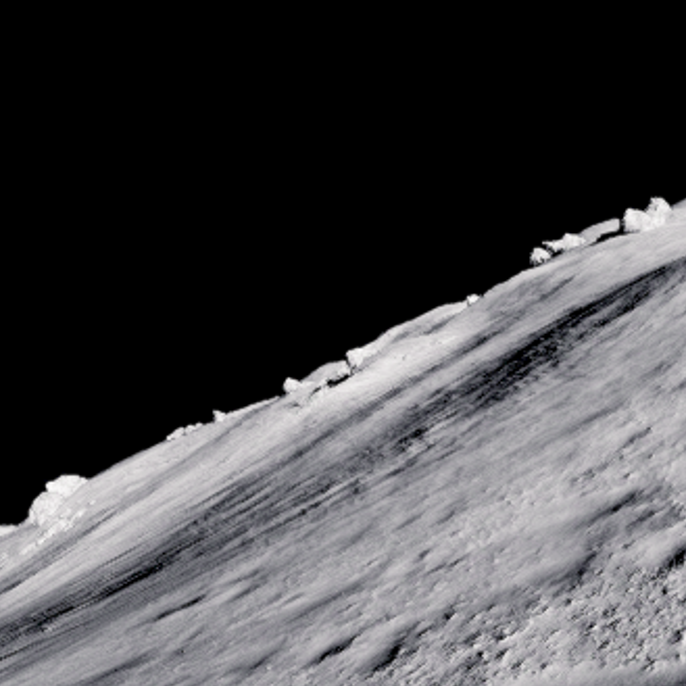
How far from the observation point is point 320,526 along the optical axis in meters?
14.4

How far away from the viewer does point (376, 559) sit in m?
10.2

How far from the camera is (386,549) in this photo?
411 inches

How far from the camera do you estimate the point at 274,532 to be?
652 inches

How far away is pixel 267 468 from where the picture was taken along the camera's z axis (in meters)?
35.2

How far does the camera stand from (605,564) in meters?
6.58

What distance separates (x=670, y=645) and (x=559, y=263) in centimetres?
6729

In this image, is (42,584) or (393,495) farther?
(42,584)

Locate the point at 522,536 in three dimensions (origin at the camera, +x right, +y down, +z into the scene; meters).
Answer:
(2.41, 2.61, 8.45)

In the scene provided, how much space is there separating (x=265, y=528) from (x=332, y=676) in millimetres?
11469

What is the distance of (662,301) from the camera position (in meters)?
19.3

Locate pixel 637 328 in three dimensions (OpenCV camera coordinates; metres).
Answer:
(8.14, -0.37, 17.77)

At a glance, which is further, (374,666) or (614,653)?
(374,666)

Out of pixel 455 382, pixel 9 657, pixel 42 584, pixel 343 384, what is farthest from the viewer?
pixel 343 384

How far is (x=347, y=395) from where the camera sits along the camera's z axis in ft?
150

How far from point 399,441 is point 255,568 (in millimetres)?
8427

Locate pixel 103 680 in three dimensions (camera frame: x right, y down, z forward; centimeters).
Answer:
(-374, 535, 1038)

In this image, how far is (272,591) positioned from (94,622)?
755 centimetres

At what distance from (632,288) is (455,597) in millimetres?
20553

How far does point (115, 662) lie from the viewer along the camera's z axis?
36.9 ft

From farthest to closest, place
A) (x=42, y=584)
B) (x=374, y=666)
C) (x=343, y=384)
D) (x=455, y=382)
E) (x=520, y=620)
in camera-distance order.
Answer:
(x=343, y=384) → (x=42, y=584) → (x=455, y=382) → (x=374, y=666) → (x=520, y=620)

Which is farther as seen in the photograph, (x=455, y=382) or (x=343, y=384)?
(x=343, y=384)

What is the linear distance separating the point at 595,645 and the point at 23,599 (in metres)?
35.0
